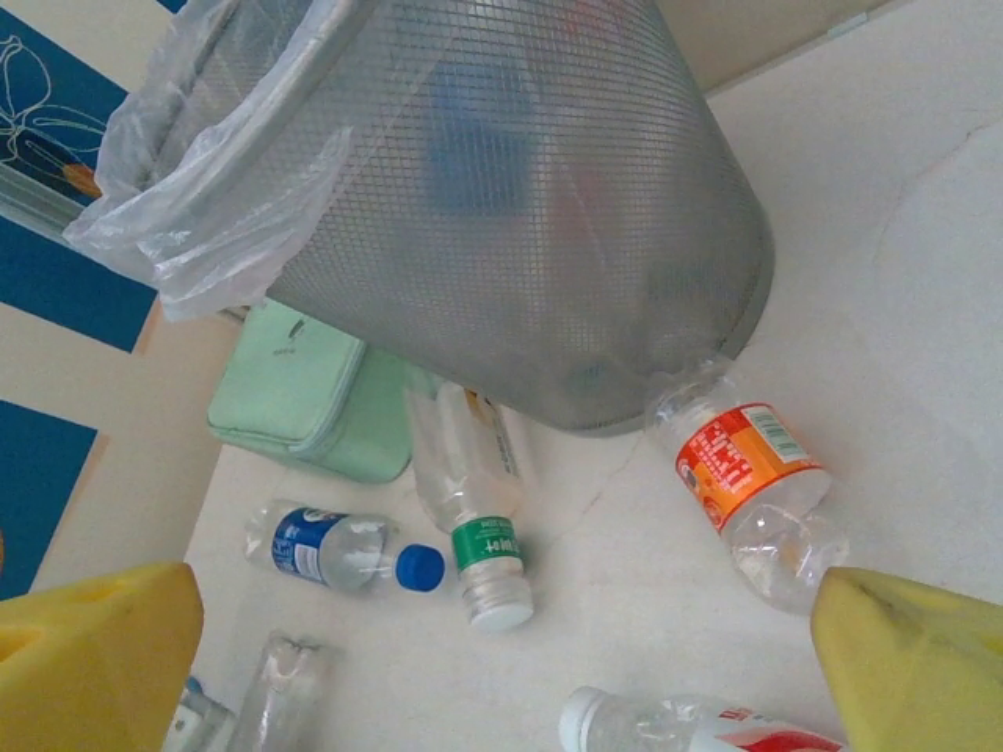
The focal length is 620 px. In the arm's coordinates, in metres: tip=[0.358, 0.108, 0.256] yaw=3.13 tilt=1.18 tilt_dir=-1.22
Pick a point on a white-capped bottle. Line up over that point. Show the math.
White-capped bottle: pixel (472, 492)
Where the gripper would land: (889, 708)
Error right in the image ≈ -0.189 m
Error up in the image ≈ 0.126 m
Image right, in the arm's axes = (cos(yaw), sin(yaw)) = (cos(3.13), sin(3.13)) = (-1.000, 0.012)
Image up, in the arm's axes = (-sin(yaw), cos(yaw)) = (-0.012, -1.000)
Move = error right × image right + error up × image up = -0.189 × (-1.000, 0.012) + 0.126 × (-0.012, -1.000) = (0.187, -0.128) m
New position = tip + move = (0.358, 0.108) + (0.187, -0.128) = (0.545, -0.020) m
Length of the move = √(0.187² + (-0.128)²) = 0.227 m
Lined up before the move (within 0.02 m)? 0.227 ≥ 0.02, so no
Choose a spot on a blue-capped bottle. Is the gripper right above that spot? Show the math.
Blue-capped bottle: pixel (342, 552)
Where the gripper would land: (889, 708)
Error right in the image ≈ -0.323 m
Error up in the image ≈ 0.113 m
Image right, in the arm's axes = (cos(yaw), sin(yaw)) = (cos(3.13), sin(3.13)) = (-1.000, 0.012)
Image up, in the arm's axes = (-sin(yaw), cos(yaw)) = (-0.012, -1.000)
Move = error right × image right + error up × image up = -0.323 × (-1.000, 0.012) + 0.113 × (-0.012, -1.000) = (0.322, -0.117) m
New position = tip + move = (0.358, 0.108) + (0.322, -0.117) = (0.680, -0.009) m
Length of the move = √(0.322² + (-0.117)²) = 0.343 m
Lined up (within 0.02 m)? 0.343 ≥ 0.02, so no
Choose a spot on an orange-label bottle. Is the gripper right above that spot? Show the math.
Orange-label bottle: pixel (743, 450)
Where the gripper would land: (889, 708)
Error right in the image ≈ -0.016 m
Error up in the image ≈ 0.099 m
Image right, in the arm's axes = (cos(yaw), sin(yaw)) = (cos(3.13), sin(3.13)) = (-1.000, 0.012)
Image up, in the arm's axes = (-sin(yaw), cos(yaw)) = (-0.012, -1.000)
Move = error right × image right + error up × image up = -0.016 × (-1.000, 0.012) + 0.099 × (-0.012, -1.000) = (0.015, -0.099) m
New position = tip + move = (0.358, 0.108) + (0.015, -0.099) = (0.373, 0.009) m
Length of the move = √(0.015² + (-0.099)²) = 0.100 m
Lined up (within 0.02 m)? 0.100 ≥ 0.02, so no
